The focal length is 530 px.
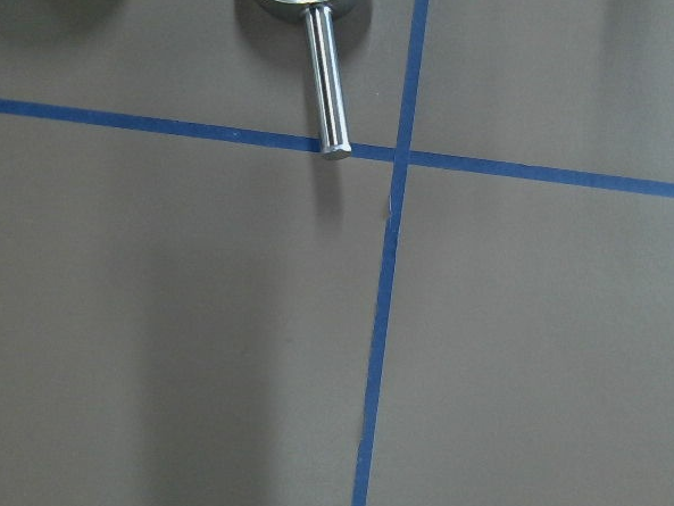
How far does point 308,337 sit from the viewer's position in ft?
1.21

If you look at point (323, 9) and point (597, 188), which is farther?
point (597, 188)

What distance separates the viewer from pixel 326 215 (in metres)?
0.37

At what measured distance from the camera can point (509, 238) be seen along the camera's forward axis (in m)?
0.37

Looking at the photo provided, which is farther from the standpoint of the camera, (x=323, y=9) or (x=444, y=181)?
(x=444, y=181)

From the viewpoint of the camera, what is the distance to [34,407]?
0.37m

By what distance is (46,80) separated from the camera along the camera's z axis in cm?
36.8

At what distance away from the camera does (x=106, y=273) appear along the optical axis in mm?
368

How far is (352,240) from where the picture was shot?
1.213 feet

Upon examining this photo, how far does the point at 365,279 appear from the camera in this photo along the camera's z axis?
0.37 meters

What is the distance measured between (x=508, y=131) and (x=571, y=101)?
5.0 centimetres

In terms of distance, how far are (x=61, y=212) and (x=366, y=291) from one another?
219 millimetres

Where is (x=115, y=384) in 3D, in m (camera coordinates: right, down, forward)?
(-0.154, 0.091, 0.367)

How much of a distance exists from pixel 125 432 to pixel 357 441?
161 millimetres

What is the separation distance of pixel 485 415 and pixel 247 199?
226mm

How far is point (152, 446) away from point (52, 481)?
2.88 inches

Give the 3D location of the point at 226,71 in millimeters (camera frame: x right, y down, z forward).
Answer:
(-77, -128, 369)

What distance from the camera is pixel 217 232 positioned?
0.37m

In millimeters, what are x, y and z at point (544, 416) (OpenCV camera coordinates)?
(147, 116, 370)

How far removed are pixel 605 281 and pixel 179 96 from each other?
1.077ft
